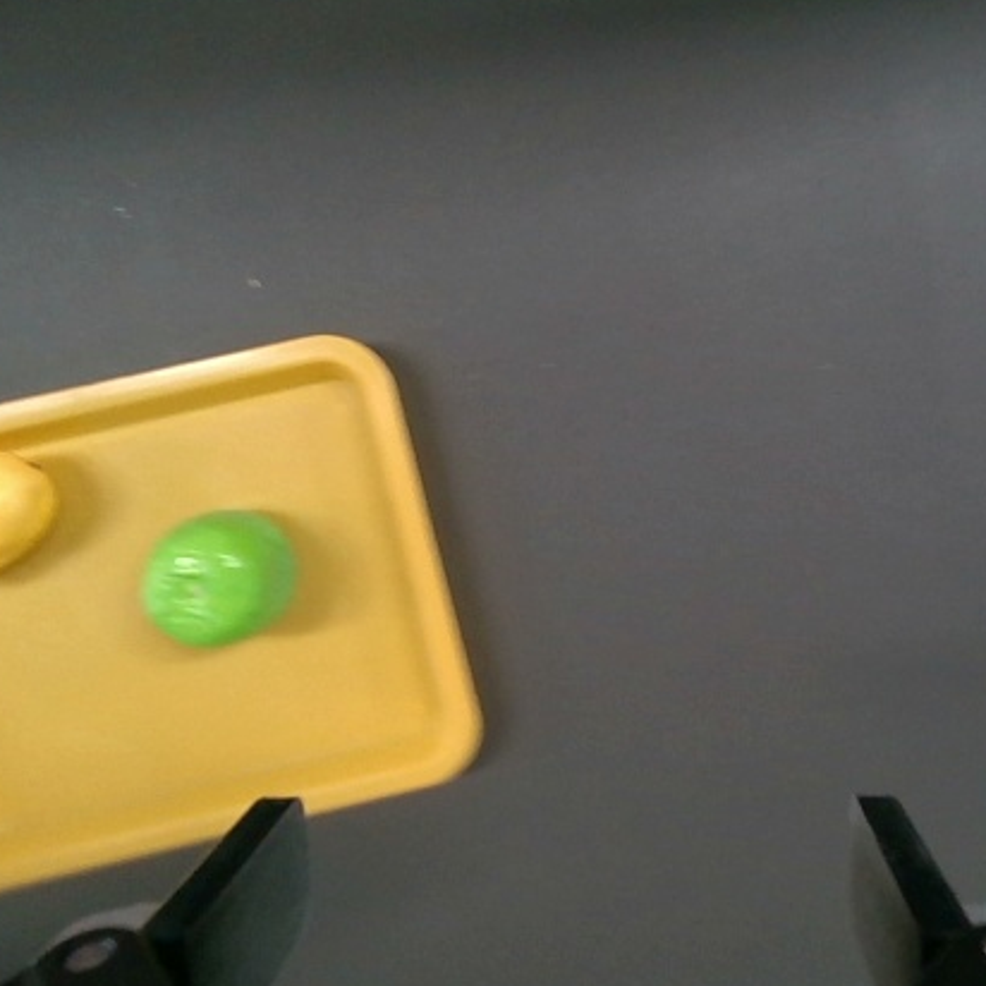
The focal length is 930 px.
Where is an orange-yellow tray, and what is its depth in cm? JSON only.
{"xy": [44, 738], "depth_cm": 54.3}
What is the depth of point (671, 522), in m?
0.562
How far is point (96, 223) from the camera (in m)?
0.514
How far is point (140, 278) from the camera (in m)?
0.520
